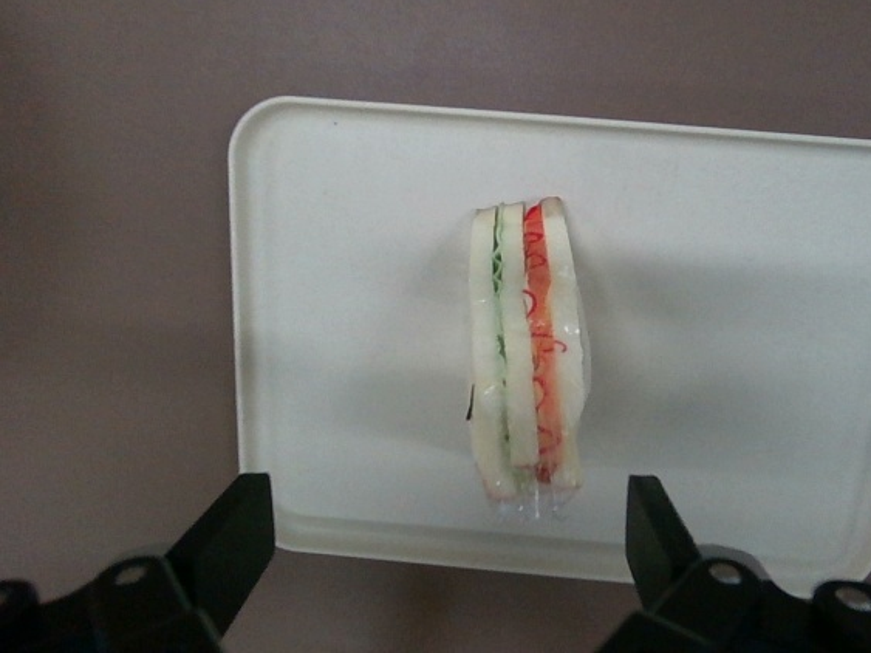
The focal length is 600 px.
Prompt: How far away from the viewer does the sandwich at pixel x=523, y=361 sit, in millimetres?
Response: around 252 mm

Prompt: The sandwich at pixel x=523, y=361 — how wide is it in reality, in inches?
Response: around 2.0 in

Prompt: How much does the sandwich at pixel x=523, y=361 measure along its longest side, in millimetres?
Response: around 144 mm

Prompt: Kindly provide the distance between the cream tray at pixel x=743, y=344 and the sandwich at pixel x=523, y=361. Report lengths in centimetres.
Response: around 14.5 cm

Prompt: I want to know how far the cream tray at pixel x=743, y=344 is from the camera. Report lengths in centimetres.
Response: around 32.8 cm

